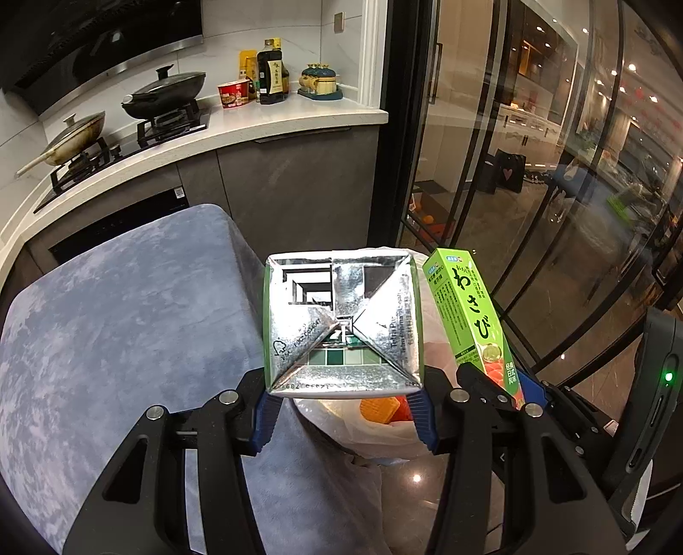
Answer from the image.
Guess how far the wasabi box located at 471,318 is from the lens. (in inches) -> 6.7in
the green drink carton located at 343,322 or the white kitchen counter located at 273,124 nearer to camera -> The green drink carton
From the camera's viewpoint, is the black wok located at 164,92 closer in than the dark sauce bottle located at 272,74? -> Yes
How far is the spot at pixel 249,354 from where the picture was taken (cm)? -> 25.7cm
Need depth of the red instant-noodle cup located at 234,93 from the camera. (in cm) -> 75.4cm
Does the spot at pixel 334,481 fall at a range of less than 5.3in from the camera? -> No
